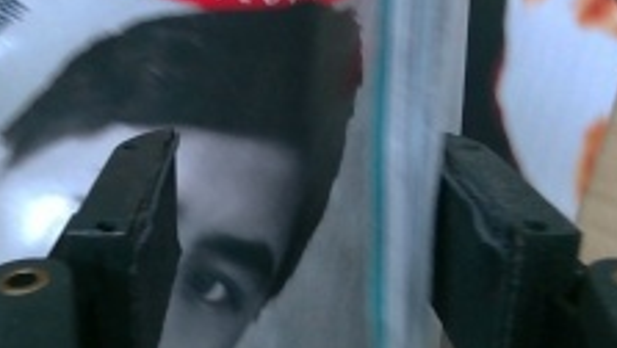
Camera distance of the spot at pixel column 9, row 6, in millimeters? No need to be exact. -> Approx. 192 millimetres.
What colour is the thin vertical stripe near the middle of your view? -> Teal.
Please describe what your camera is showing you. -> Two dark gripper jaws reach in from the left and right over what looks like glossy printed material. On the left is a black-and-white picture of a face with dark hair, with a bit of red above it. Further right are a pale strip with a teal line and a partly visible white-and-orange surface.
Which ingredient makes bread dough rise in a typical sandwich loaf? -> Yeast.
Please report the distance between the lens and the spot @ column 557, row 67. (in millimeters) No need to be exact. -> Approx. 177 millimetres.
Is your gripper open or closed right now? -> It's open.
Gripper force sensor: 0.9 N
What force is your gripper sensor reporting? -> The gripper force sensor is reporting 0.9 N.
